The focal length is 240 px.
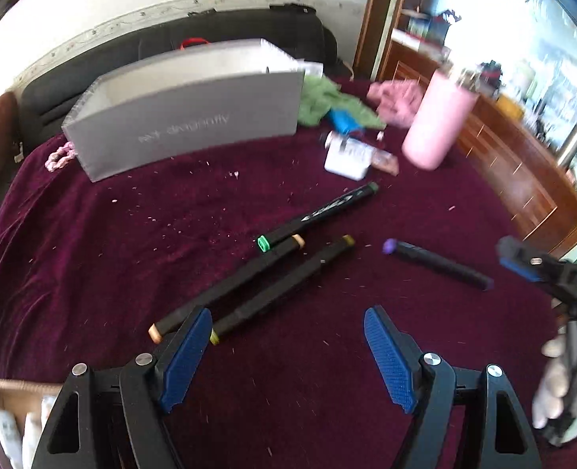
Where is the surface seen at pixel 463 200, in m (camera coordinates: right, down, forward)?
(0.254, -0.052, 0.286)

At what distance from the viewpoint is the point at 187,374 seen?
3.00 inches

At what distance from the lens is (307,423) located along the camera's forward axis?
5.30 inches

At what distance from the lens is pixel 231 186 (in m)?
0.249

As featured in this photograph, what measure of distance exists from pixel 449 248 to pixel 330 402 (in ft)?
0.682

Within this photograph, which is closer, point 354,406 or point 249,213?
point 354,406

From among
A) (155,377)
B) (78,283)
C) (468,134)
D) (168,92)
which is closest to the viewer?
(155,377)

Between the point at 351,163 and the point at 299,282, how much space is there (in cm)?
15.1

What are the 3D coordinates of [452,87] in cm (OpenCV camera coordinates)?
(19.6, -17.9, 20.3)

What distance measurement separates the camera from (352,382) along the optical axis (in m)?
0.154

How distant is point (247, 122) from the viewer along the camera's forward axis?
26.6 cm

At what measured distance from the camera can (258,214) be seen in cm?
23.2

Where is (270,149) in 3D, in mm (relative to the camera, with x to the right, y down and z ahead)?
(-22, -105, 286)

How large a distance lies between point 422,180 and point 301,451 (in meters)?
0.338

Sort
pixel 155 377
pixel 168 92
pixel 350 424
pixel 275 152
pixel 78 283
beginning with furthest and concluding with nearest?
pixel 275 152 → pixel 168 92 → pixel 78 283 → pixel 350 424 → pixel 155 377

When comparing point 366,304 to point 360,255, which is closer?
point 366,304

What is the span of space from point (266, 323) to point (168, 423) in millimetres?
113

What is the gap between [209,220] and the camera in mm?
222

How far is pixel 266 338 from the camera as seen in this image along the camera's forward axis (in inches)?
6.64

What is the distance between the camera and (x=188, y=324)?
92mm

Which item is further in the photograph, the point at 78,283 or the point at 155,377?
the point at 78,283

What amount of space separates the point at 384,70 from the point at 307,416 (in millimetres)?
1440

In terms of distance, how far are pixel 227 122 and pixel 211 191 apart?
0.086 metres
